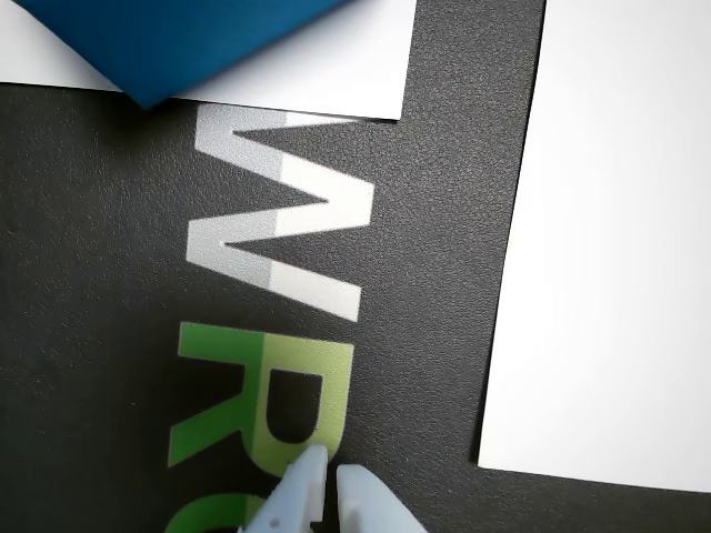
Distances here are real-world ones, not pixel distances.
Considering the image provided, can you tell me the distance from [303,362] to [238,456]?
0.031 m

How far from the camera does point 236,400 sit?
0.102 metres

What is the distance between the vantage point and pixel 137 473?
10.3cm

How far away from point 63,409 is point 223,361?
1.73 inches

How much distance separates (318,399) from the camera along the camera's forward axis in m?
0.102

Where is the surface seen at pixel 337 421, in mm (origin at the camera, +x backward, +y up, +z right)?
(-102, -34, 3)

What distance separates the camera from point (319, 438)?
0.103 m

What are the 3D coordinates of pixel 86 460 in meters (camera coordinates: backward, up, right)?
(-0.103, -0.045, -0.063)

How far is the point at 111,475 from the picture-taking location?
10.3cm

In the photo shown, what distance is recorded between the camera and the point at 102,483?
0.103 m

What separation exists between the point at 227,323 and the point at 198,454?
0.119 ft

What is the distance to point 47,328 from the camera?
3.94 inches

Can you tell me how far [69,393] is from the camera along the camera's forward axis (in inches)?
3.99

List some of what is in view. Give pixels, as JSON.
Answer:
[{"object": "blue block", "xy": [179, 38]}]
